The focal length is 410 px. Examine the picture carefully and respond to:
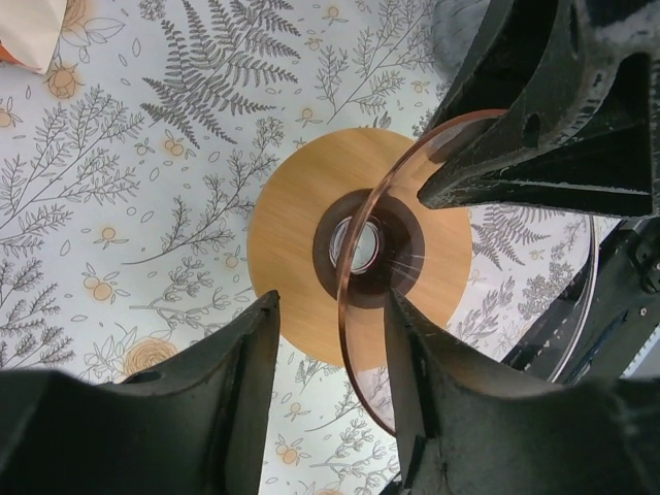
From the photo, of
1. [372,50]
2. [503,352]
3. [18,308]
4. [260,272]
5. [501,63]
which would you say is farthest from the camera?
[503,352]

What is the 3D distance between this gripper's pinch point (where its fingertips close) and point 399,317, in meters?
0.038

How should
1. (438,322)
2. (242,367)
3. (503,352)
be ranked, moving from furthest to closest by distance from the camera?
(503,352) → (438,322) → (242,367)

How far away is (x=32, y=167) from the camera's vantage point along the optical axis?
273 mm

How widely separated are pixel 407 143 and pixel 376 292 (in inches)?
3.03

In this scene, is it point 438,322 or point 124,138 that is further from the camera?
point 124,138

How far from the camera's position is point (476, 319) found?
15.56 inches

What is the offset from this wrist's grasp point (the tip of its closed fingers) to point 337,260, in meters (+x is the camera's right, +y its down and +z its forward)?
(0.003, -0.014, 0.050)

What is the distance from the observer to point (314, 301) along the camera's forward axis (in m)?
0.194

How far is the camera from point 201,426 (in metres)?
0.064

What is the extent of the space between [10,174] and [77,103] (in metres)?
0.065

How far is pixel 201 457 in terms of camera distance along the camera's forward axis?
0.064m

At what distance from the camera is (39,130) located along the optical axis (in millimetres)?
273

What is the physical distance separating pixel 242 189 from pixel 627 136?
26.0cm

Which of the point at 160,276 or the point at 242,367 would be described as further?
the point at 160,276

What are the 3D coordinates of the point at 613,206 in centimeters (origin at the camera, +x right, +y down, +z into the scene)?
(9.1, -1.4, 13.1)

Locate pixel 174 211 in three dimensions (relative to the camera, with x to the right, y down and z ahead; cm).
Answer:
(-12.2, -2.8, 30.4)

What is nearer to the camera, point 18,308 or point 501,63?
point 501,63

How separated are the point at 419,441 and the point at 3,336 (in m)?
0.308

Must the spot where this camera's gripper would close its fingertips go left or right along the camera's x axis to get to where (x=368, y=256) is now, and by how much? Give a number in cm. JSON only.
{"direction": "right", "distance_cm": 1.9}

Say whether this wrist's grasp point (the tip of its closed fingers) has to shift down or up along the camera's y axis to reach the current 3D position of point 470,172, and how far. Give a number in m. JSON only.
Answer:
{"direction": "up", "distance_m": 0.044}

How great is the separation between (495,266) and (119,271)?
333 millimetres

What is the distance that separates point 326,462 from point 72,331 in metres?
0.231

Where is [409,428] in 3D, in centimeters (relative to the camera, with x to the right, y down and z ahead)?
(1.8, 4.5, 10.0)

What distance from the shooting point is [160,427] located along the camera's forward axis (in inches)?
1.97

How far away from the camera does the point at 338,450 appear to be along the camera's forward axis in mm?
357

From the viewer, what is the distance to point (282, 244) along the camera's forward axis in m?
0.187
